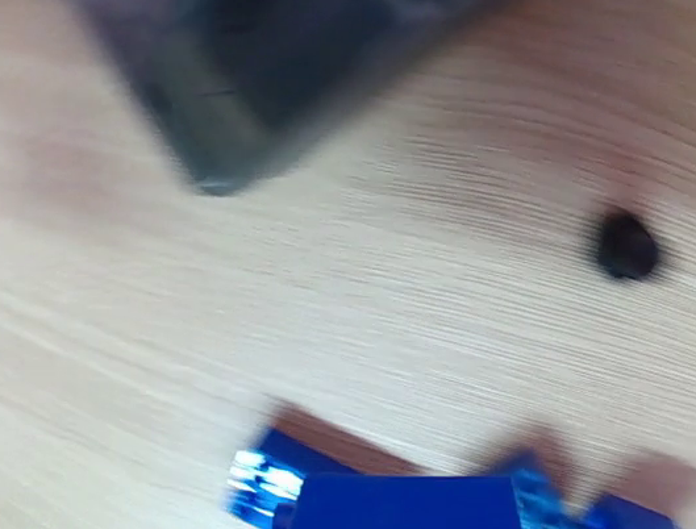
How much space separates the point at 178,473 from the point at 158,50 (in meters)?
0.164

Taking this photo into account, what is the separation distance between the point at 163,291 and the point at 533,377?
135 mm

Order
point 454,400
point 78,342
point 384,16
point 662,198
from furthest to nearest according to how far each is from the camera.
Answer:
point 78,342 > point 454,400 > point 662,198 > point 384,16

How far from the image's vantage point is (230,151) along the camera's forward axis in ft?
0.400

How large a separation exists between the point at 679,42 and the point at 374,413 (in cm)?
16.7

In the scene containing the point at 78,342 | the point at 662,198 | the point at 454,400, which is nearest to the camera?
the point at 662,198

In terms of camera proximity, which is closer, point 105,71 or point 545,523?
point 545,523

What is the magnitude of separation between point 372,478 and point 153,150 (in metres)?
0.148

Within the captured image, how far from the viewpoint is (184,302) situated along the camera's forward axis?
0.643 ft

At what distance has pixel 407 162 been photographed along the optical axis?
6.81 inches

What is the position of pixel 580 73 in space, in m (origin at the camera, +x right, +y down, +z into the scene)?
(0.073, -0.062, 0.157)

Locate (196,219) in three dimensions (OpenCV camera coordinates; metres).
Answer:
(-0.053, -0.016, 0.190)

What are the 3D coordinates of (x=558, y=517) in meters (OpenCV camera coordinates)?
(0.069, 0.083, 0.159)

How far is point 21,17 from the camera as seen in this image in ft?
0.642

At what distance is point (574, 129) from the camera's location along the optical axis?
16.0cm

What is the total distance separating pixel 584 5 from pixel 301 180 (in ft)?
0.365

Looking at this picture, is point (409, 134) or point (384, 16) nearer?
point (384, 16)

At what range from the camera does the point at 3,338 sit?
0.724 feet

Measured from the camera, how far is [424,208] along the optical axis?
0.174 meters

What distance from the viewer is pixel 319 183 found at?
0.589 ft

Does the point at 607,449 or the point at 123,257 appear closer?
the point at 607,449

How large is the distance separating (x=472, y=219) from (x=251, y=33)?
3.56 inches

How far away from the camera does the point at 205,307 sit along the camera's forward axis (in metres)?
0.195
